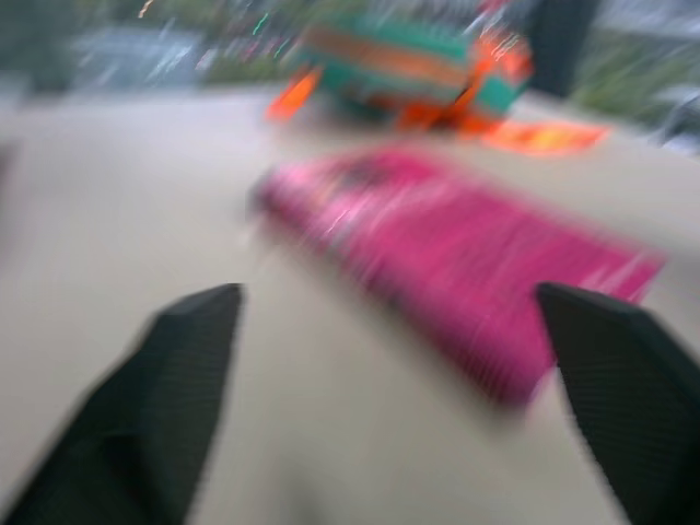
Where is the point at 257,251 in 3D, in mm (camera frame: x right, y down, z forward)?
(-51, -6, 237)

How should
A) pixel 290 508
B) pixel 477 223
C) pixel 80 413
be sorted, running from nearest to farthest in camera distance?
1. pixel 80 413
2. pixel 290 508
3. pixel 477 223

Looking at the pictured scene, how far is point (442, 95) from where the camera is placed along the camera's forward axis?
46.3 centimetres

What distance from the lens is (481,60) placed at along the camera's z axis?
45.6 cm

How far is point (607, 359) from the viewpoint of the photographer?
0.247 ft

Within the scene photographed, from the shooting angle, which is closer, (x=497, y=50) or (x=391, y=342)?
(x=391, y=342)

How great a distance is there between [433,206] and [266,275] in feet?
0.375

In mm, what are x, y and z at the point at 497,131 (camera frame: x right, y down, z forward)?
(177, -158, 515)

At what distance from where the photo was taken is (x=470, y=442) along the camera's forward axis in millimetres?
153

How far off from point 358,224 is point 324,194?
38 millimetres

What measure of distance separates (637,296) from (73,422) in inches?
9.45

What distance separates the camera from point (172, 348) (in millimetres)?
67

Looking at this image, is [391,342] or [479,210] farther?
[479,210]

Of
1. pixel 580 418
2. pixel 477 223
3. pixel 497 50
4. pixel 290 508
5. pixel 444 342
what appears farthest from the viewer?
pixel 497 50

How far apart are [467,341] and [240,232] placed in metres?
0.142

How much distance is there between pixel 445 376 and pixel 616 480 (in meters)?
0.105

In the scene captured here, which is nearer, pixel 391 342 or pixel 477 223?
pixel 391 342

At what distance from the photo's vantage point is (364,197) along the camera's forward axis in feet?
0.883

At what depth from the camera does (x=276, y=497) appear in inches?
4.93

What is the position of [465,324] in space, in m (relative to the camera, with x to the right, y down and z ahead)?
(0.050, 0.027, 0.186)

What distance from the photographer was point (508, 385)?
0.169 m

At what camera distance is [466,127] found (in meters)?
0.506

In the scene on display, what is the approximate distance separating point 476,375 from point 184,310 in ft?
0.446
